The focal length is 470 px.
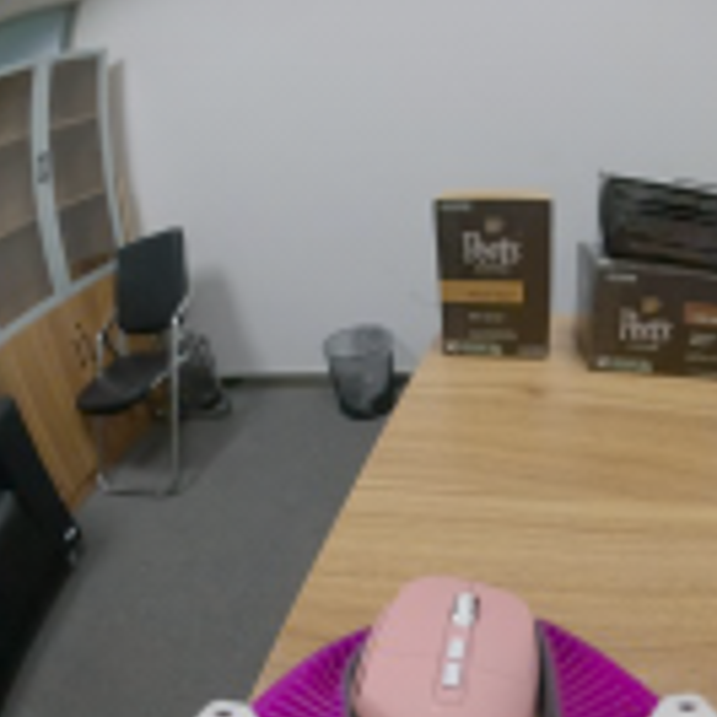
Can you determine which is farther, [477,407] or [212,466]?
[212,466]

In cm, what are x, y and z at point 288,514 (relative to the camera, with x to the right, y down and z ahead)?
(-22.1, 45.7, 135.6)

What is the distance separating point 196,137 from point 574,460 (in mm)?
1966

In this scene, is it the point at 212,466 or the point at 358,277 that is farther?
the point at 358,277

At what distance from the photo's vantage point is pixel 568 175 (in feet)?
4.518

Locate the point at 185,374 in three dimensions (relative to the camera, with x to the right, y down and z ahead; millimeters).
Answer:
(-767, 42, 1997)

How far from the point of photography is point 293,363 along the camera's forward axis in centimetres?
205.6

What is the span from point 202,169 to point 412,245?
953 millimetres

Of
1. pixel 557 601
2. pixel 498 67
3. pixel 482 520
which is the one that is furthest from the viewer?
pixel 498 67

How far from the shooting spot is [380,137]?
154.0 cm

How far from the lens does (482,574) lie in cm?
20.9

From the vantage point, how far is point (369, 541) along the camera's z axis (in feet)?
0.805

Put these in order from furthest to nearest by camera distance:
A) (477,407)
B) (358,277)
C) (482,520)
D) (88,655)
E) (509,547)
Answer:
(358,277) > (88,655) > (477,407) > (482,520) > (509,547)

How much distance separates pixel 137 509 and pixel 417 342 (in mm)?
1222

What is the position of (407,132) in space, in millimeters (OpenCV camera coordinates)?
(131, -797, 1501)

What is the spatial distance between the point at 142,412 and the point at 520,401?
200.1 centimetres

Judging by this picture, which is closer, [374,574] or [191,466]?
[374,574]

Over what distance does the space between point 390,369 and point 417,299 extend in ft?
0.922

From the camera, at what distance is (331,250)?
1.786 m

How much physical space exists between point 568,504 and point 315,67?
1.733m

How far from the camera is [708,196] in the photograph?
28.5 cm

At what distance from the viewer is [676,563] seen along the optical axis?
0.183 m

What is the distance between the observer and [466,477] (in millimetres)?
280
